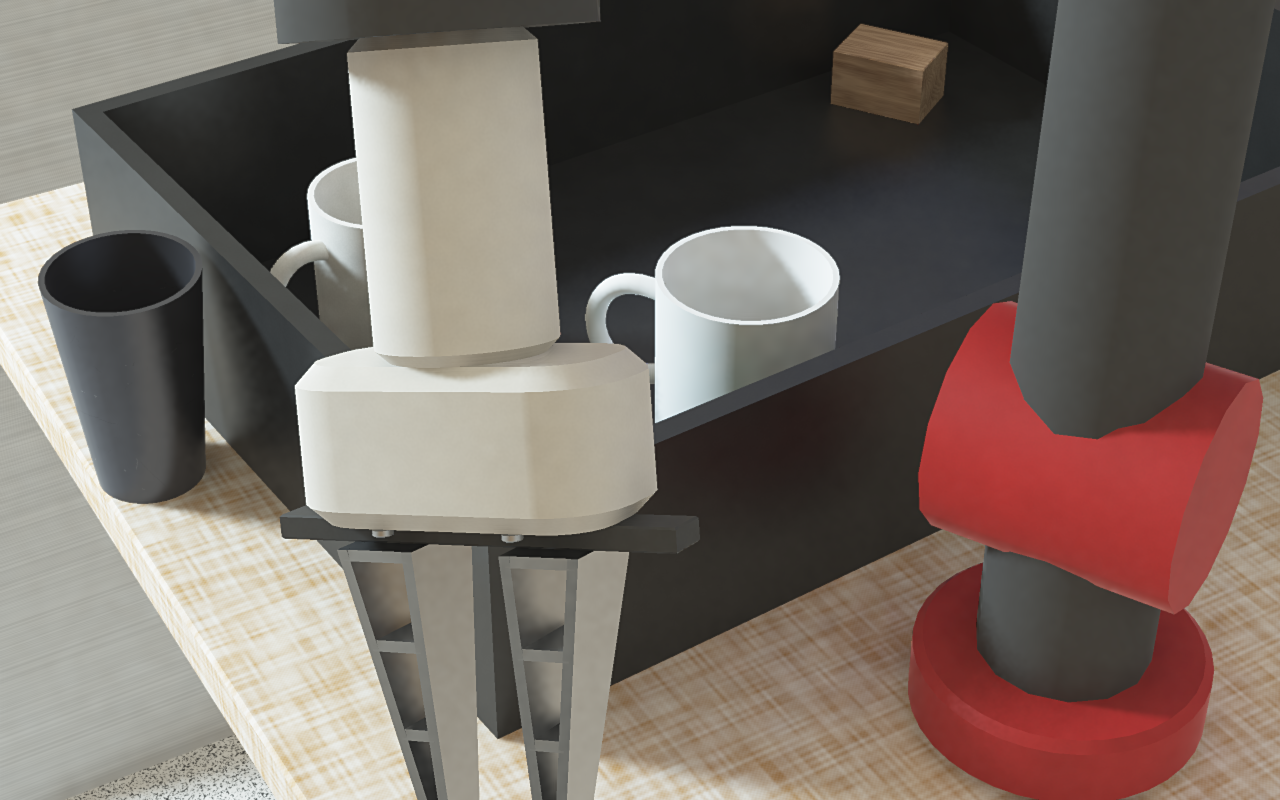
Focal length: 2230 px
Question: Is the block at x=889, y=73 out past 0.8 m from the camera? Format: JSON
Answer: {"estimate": true}

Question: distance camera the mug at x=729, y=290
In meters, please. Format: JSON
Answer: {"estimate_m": 1.111}

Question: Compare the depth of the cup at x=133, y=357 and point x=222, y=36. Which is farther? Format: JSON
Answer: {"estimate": "point x=222, y=36"}

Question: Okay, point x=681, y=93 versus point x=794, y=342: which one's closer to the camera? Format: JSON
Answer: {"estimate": "point x=794, y=342"}

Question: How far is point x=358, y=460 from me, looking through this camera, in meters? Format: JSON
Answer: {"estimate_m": 0.507}

